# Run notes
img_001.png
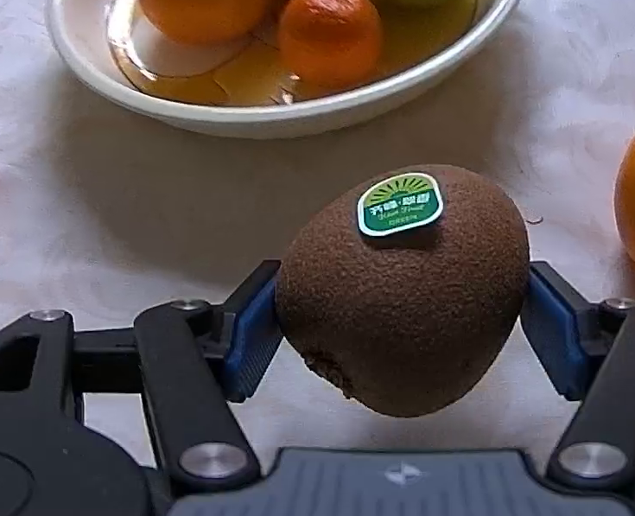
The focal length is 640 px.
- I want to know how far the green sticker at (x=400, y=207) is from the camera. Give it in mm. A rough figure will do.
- 113mm
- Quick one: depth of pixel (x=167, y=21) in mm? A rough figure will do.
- 220mm
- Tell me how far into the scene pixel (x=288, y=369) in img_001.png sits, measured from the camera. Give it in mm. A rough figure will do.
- 183mm
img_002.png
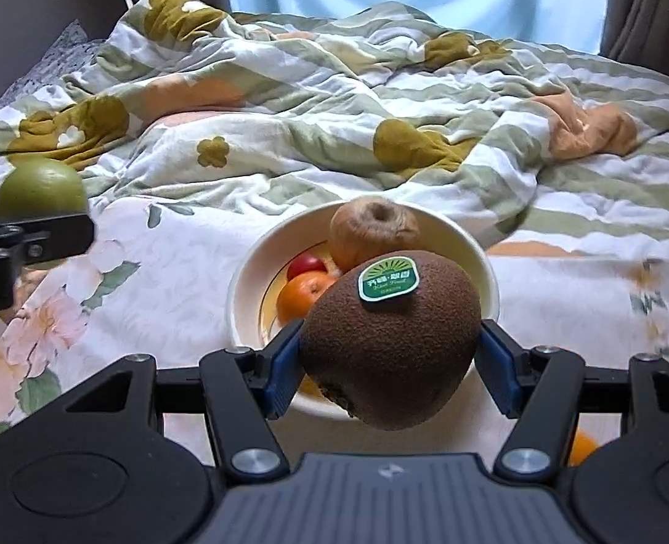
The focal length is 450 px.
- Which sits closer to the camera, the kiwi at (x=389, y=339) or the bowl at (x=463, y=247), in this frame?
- The kiwi
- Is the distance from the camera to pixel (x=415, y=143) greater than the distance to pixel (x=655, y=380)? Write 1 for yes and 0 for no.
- 1
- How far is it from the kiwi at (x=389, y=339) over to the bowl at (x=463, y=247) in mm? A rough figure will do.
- 255mm
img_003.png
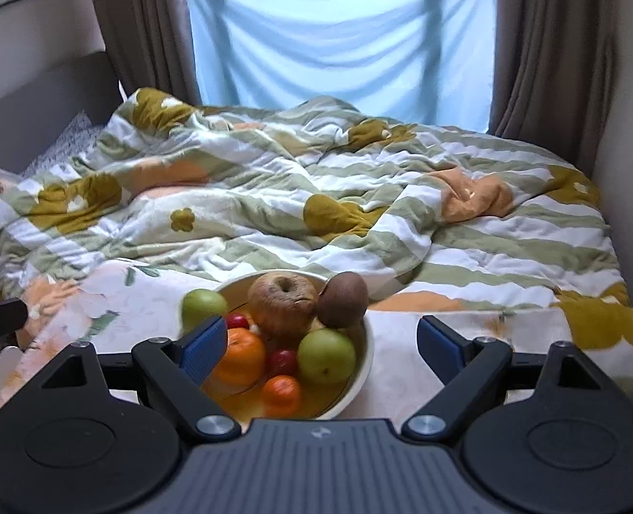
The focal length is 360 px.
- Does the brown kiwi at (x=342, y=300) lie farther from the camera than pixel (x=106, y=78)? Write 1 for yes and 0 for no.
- 0
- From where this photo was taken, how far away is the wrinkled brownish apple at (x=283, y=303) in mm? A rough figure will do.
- 332mm
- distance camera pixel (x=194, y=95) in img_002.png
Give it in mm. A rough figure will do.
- 889mm
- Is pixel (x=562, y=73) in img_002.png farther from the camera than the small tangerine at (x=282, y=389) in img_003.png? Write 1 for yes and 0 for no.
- 1
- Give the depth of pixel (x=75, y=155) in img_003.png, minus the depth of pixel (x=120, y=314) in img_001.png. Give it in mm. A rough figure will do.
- 794mm
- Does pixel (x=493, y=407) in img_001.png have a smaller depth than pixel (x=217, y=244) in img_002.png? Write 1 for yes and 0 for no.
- 1
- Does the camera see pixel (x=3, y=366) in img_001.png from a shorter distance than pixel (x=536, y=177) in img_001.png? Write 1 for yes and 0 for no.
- 1
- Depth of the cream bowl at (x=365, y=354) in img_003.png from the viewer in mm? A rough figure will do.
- 323mm
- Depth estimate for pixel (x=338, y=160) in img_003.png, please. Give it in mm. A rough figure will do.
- 1022mm
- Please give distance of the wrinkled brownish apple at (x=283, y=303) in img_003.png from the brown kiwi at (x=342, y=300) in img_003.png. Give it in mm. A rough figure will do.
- 54mm
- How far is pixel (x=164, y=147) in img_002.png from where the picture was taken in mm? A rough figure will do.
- 798mm
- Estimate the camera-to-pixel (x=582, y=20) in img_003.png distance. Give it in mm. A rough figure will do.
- 736mm
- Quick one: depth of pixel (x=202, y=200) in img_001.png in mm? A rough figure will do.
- 213mm
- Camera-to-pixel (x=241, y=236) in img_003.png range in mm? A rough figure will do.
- 792mm
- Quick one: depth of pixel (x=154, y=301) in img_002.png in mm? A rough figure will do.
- 382mm
